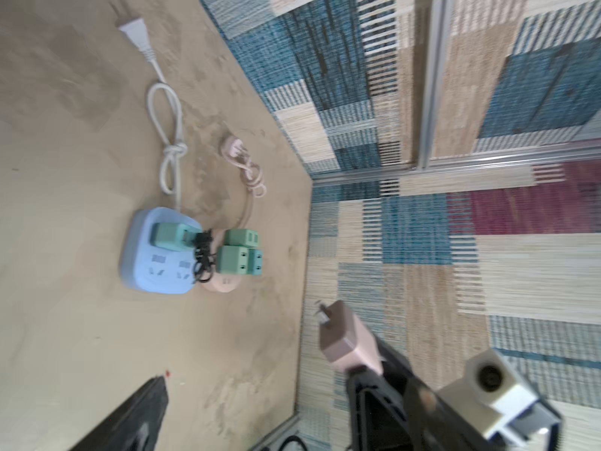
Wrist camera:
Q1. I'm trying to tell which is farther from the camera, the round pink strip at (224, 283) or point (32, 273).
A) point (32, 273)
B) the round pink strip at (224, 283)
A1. B

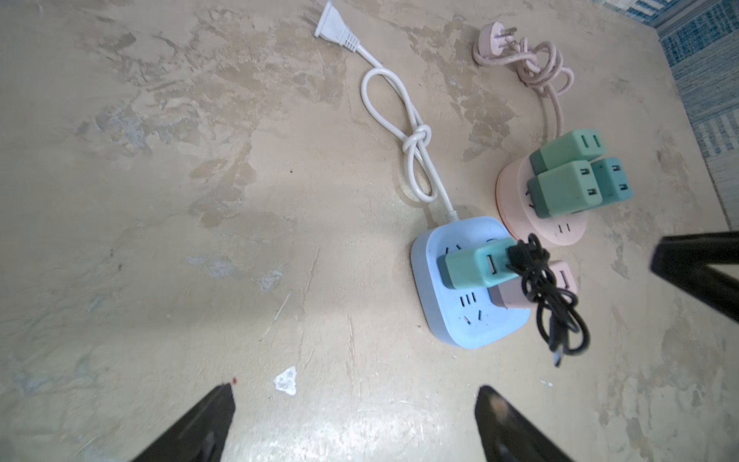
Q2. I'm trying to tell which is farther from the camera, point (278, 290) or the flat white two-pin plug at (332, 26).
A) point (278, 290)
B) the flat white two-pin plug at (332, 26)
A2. B

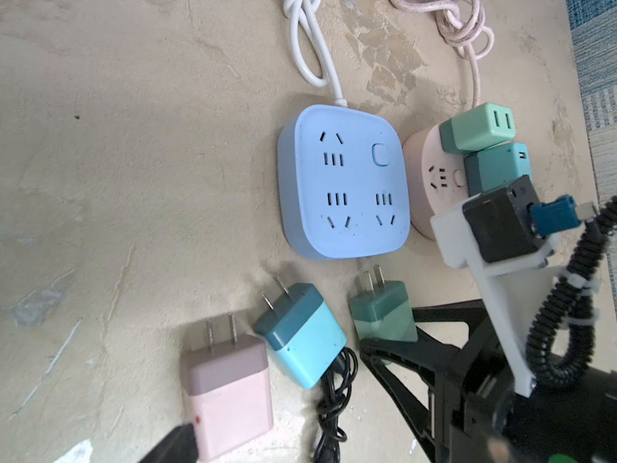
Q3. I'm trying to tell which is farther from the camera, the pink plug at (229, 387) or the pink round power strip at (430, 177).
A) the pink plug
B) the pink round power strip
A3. B

